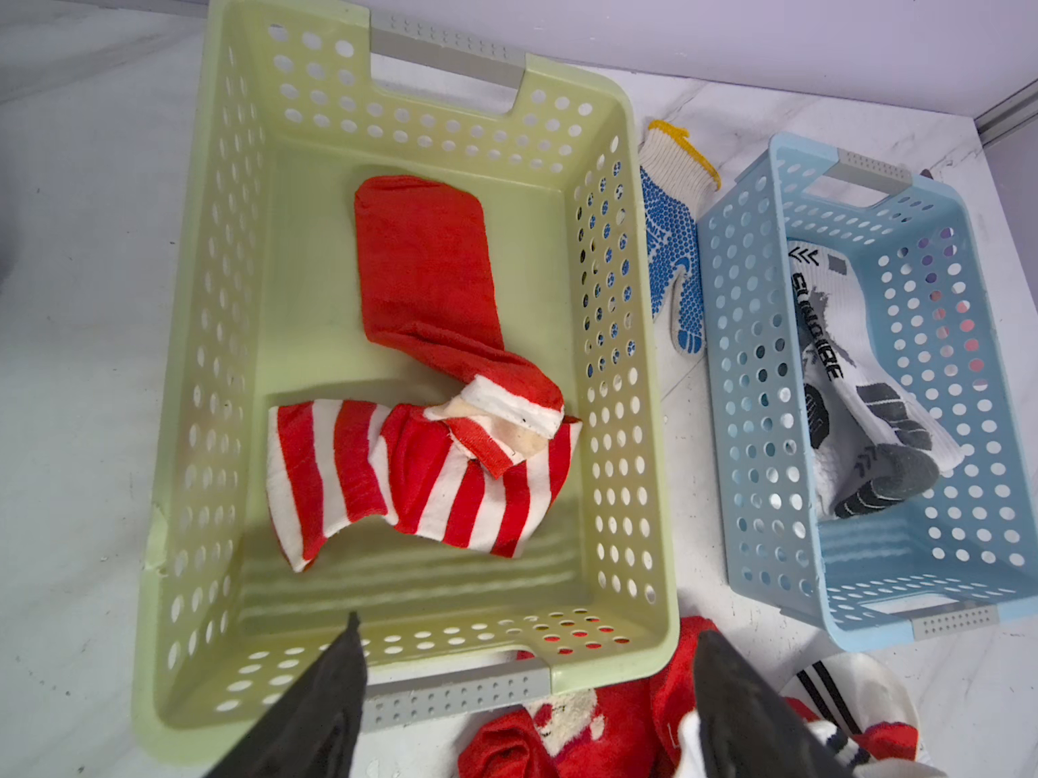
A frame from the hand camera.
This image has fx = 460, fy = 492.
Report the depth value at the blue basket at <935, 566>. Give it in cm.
Roughly 36.5 cm.
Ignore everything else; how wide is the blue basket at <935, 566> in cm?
Roughly 22.5 cm.
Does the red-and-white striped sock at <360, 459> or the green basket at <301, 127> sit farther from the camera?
The green basket.
